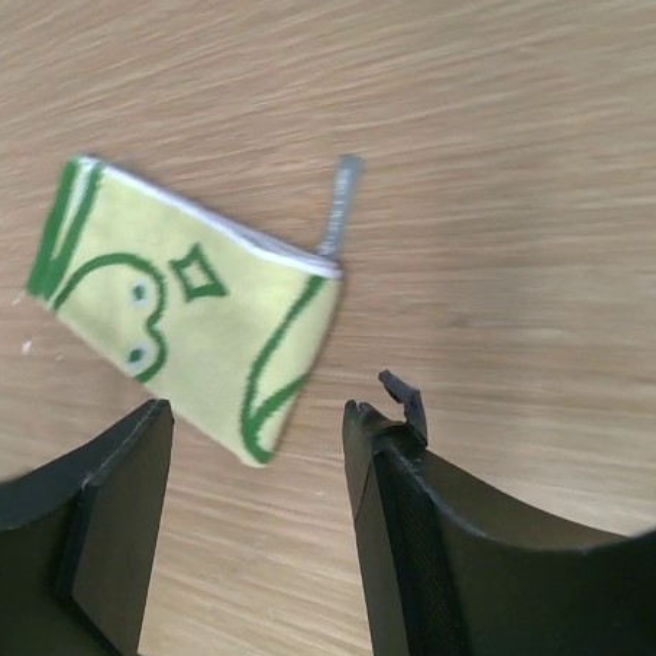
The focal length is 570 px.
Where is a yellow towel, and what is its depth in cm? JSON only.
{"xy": [210, 310], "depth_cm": 34.5}
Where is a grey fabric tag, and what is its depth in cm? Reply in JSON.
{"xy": [348, 167], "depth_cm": 30.7}
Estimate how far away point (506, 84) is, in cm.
25.9
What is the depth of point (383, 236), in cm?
29.6
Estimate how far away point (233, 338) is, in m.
0.335
